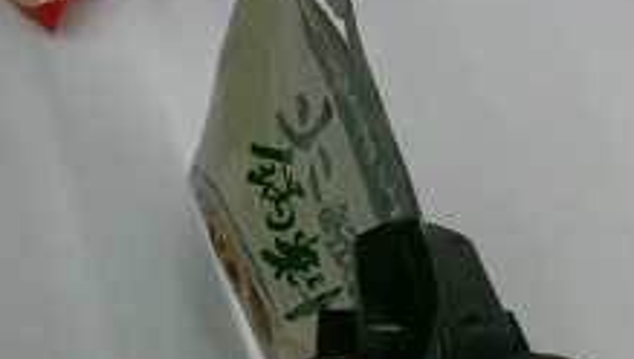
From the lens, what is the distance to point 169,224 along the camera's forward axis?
0.282m

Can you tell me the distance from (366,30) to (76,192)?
6.48 inches

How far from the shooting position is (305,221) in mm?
147

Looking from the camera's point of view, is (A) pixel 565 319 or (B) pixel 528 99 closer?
(A) pixel 565 319

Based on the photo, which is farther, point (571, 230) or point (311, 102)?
point (571, 230)

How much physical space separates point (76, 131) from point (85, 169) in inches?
0.72

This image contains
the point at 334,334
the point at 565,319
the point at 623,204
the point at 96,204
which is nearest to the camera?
the point at 334,334

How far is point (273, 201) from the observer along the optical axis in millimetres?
162

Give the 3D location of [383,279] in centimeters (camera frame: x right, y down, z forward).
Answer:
(1.0, 1.5, 9.1)

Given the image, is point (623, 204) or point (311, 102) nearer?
point (311, 102)

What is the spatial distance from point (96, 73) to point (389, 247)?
0.782 ft

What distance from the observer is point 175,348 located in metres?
0.264

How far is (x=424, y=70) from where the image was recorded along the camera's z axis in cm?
33.5

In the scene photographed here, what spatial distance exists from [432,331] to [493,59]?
292 millimetres

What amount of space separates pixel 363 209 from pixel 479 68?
0.250 m

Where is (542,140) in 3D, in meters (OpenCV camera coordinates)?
(0.122, -0.021, 0.335)

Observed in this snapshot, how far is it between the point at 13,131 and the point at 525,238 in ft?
0.802

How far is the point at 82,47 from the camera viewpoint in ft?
0.992

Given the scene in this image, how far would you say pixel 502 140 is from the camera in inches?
12.99

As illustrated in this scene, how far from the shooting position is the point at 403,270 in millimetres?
92

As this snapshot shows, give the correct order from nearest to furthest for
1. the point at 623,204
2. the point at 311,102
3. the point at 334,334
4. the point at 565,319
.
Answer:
1. the point at 334,334
2. the point at 311,102
3. the point at 565,319
4. the point at 623,204

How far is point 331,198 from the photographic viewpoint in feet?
0.418

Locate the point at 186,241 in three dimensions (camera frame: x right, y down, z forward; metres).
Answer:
(-0.057, 0.028, 0.280)
